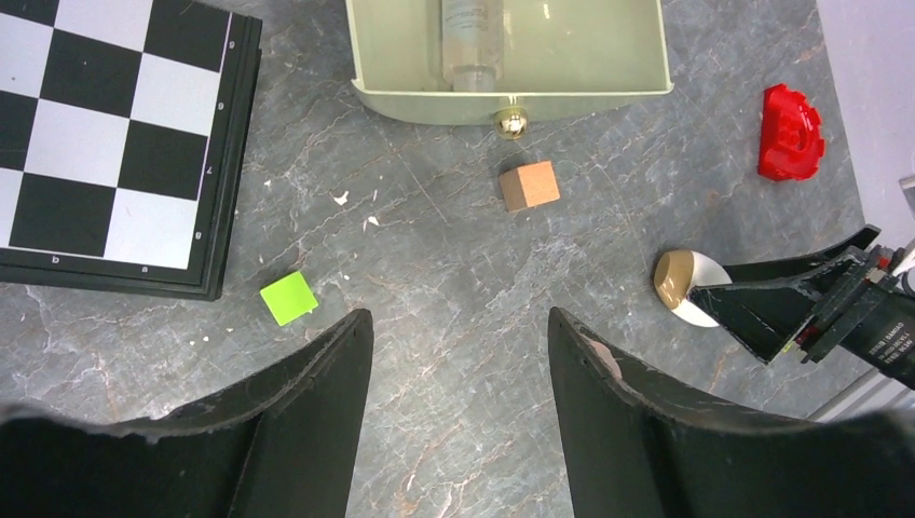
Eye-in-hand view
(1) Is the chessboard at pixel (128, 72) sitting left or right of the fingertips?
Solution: left
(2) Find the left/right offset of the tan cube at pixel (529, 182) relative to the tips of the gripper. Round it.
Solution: right by 5 centimeters
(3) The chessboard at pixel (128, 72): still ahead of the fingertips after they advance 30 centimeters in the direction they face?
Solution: no
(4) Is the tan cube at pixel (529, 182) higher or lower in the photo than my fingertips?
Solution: higher
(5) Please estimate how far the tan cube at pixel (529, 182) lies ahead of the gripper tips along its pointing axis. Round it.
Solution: 17 centimeters
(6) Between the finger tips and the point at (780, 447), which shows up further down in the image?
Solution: the point at (780, 447)
